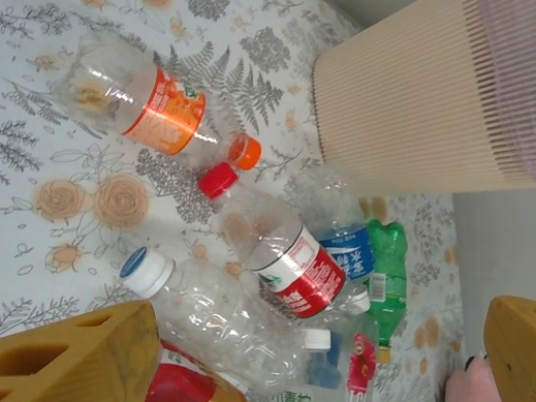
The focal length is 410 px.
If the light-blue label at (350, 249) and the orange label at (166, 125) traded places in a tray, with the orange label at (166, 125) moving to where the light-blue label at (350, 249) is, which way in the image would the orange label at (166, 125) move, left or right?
Right.
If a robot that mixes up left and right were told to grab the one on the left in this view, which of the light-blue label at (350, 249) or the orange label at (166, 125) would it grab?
The light-blue label.
